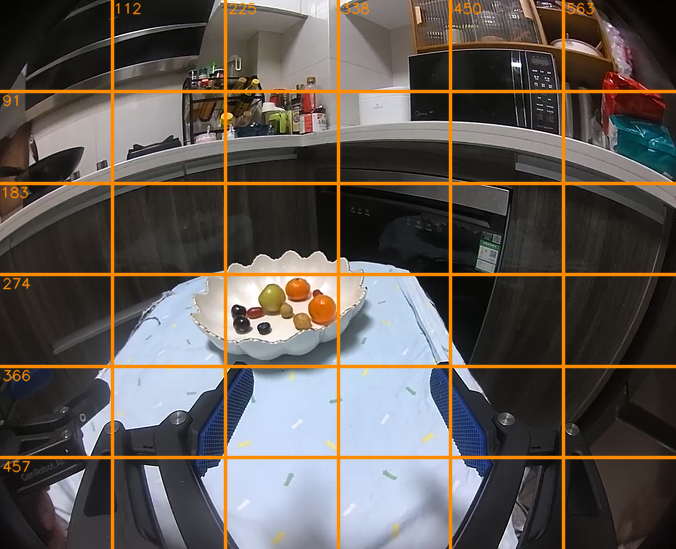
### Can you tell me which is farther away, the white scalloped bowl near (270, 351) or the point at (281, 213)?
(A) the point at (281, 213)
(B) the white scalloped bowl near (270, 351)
A

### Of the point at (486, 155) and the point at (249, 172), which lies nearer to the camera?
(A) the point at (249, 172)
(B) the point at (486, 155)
B

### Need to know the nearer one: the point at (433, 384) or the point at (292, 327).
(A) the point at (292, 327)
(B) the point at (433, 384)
B

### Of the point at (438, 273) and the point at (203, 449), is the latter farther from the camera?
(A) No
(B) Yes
A

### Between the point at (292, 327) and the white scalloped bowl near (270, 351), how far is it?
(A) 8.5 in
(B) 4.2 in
B

